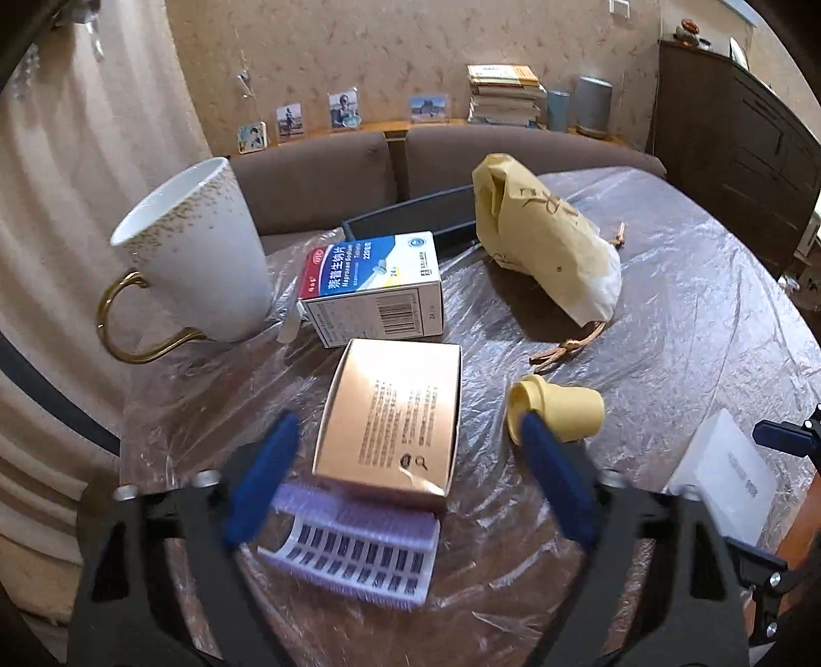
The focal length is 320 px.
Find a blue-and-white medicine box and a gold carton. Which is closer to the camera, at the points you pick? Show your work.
Blue-and-white medicine box: at (374, 292), depth ≈ 16.0 cm
Gold carton: at (389, 420), depth ≈ 10.3 cm
Depths: 10.3 < 16.0
Closer to the camera: gold carton
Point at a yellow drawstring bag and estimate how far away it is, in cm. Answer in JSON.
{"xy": [539, 240], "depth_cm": 15.5}
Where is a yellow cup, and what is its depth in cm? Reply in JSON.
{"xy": [554, 410], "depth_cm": 12.3}
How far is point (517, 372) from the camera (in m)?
0.170
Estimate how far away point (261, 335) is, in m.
0.210
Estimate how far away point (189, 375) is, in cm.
19.7
